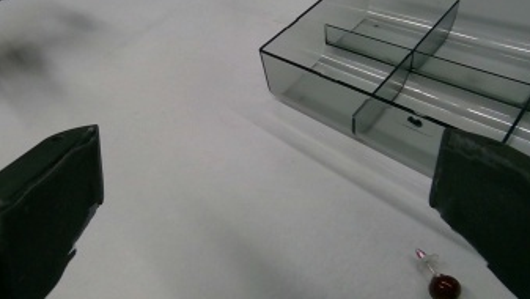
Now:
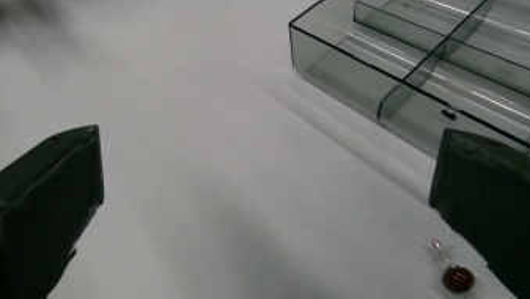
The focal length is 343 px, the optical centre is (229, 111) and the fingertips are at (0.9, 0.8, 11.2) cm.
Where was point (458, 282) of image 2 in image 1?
[444, 291]
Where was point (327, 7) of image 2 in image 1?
[297, 31]
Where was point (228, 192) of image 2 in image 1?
[214, 216]
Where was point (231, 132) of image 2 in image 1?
[214, 159]
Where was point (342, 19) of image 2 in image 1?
[314, 43]
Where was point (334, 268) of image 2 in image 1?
[320, 287]
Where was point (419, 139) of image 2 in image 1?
[395, 150]
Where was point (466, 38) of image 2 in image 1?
[434, 51]
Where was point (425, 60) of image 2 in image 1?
[393, 73]
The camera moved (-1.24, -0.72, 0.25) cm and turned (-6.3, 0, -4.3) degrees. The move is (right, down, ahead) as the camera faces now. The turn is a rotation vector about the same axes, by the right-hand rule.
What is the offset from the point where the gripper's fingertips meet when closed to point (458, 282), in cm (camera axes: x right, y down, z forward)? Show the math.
Same point in image 1: (444, 291)
Lens distortion: small
Without the rotation = (444, 291) rotated by (6.3, 0, 4.3) degrees = (421, 260)
Shift in x = 421 − 458 = -37 px
Pixels from centre = 421 − 229 = 192 px
Depth = (focal length × move right − pixels from centre × move ahead) / shift = (343 × (-1.24) − 192 × 0.25) / (-37) = (-425.32 − 48) / (-37) = -473.32 / (-37) = 12.8 cm
Right of the camera = (x − centre x) × depth / focal length = (458 − 229) × 12.8 / 343 = 8.5 cm
Down from the camera = (y − centre y) × depth / focal length = (282 − 111) × 12.8 / 343 = 6.4 cm
Offset = (right, down, depth) − fingertips = (8.5, 6.4, 12.8) − (0.9, 0.8, 11.2) = (7.6, 5.6, 1.6) cm
Would closing now pinch that exact spot? no
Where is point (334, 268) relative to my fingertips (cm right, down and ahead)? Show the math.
Same point in image 1: (320, 287)
Lens distortion: small
Without the rotation = (320, 287) rotated by (6.3, 0, 4.3) degrees = (304, 248)
Shift in x = 304 − 334 = -30 px
Pixels from centre = 304 − 229 = 75 px
Depth = (focal length × move right − pixels from centre × move ahead) / shift = (343 × (-1.24) − 75 × 0.25) / (-30) = (-425.32 − 18.75) / (-30) = -444.07 / (-30) = 14.8 cm
Right of the camera = (x − centre x) × depth / focal length = (334 − 229) × 14.8 / 343 = 4.5 cm
Down from the camera = (y − centre y) × depth / focal length = (268 − 111) × 14.8 / 343 = 6.8 cm
Offset = (right, down, depth) − fingertips = (4.5, 6.8, 14.8) − (0.9, 0.8, 11.2) = (3.6, 6.0, 3.6) cm
Would closing now pinch that exact spot? no
